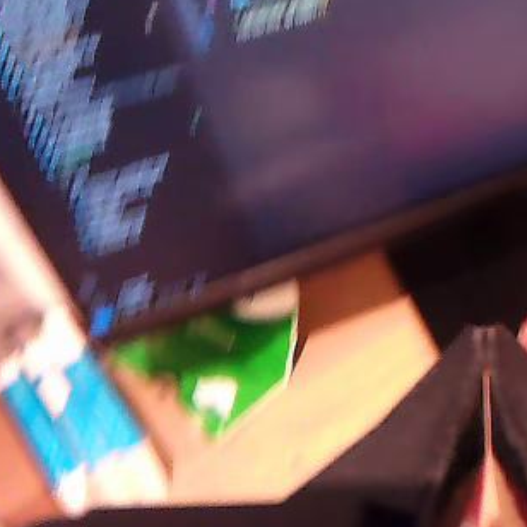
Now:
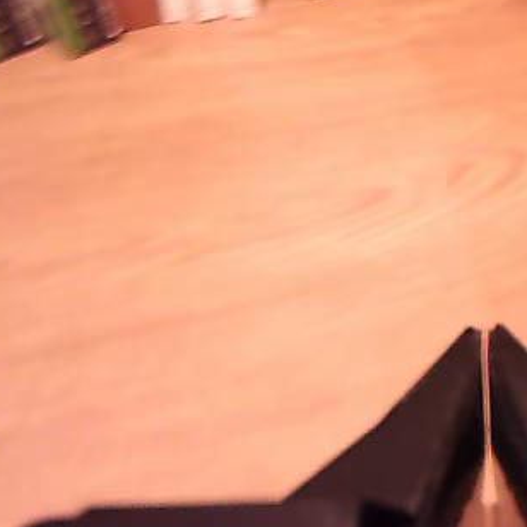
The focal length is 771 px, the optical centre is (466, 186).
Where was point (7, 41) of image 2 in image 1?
out of view
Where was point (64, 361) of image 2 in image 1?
out of view
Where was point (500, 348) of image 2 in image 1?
on the gripper
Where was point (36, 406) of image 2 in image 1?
out of view
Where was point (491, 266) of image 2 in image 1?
out of view
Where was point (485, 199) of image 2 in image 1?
out of view
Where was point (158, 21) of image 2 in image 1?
out of view
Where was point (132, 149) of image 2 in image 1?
out of view
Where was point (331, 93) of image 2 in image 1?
out of view
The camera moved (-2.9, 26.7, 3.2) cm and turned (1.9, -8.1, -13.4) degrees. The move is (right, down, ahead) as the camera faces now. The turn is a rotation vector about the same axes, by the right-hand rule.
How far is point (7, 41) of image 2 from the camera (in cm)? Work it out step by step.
Match in image 1: out of view, so can't triangulate
Depth ≈ 41.4 cm
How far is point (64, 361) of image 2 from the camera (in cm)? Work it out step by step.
Match in image 1: out of view, so can't triangulate
Depth ≈ 25.7 cm
